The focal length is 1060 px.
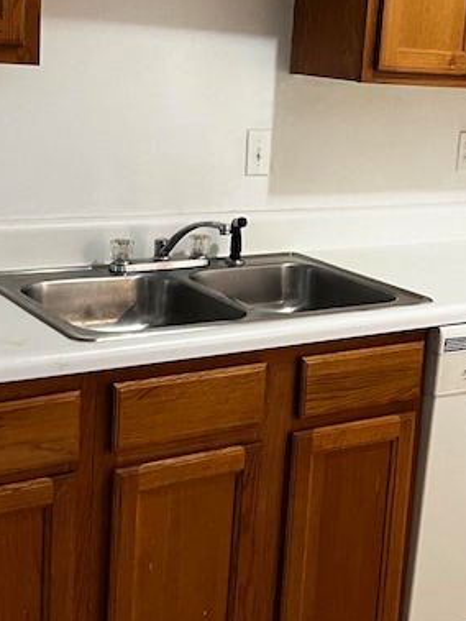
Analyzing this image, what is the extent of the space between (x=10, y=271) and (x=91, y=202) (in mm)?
261

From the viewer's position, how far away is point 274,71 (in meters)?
2.74

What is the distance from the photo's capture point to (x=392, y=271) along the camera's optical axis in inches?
106

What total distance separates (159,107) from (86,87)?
20cm

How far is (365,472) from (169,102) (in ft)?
3.32

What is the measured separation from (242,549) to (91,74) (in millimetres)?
1135

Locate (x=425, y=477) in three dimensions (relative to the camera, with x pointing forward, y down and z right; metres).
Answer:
(2.44, 0.38, 0.45)

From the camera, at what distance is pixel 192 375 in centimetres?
206

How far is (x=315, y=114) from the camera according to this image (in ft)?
9.31

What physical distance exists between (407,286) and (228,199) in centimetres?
54

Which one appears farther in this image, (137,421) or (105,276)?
(105,276)

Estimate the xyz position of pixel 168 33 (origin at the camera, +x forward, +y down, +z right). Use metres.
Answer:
(2.56, -0.67, -0.16)

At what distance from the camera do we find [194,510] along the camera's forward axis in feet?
7.02

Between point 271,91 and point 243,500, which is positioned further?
point 271,91

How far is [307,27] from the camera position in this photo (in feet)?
8.77

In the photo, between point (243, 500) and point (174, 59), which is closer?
point (243, 500)

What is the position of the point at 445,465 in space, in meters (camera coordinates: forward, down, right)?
(2.46, 0.36, 0.49)

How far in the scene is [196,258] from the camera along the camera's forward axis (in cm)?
263

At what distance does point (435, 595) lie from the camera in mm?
2553

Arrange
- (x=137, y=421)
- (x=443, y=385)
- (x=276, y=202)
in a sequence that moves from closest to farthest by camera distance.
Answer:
1. (x=137, y=421)
2. (x=443, y=385)
3. (x=276, y=202)

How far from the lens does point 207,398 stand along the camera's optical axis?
2.08 metres

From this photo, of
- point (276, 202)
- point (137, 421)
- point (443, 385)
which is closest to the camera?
point (137, 421)

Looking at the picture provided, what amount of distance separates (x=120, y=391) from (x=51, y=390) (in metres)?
0.13
